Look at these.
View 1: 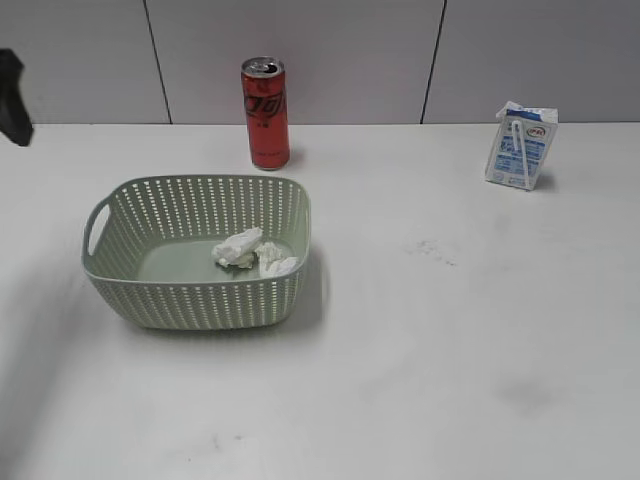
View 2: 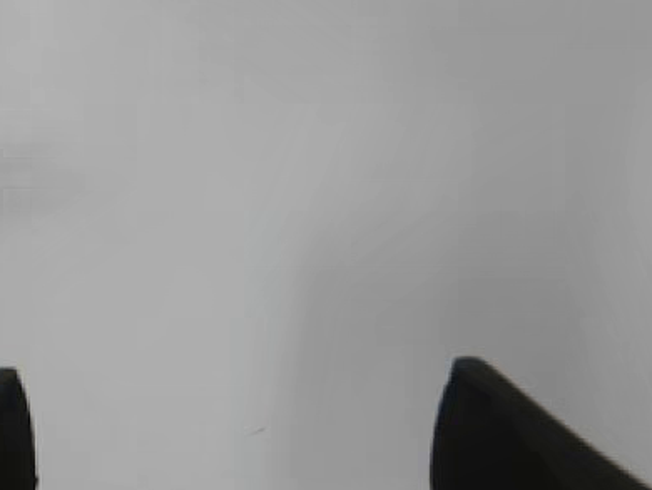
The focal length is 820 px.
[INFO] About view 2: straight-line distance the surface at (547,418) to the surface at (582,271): 219 mm
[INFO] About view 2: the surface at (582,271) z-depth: 312 mm
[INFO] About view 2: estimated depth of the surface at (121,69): 292 mm
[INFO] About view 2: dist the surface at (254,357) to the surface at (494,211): 104 mm
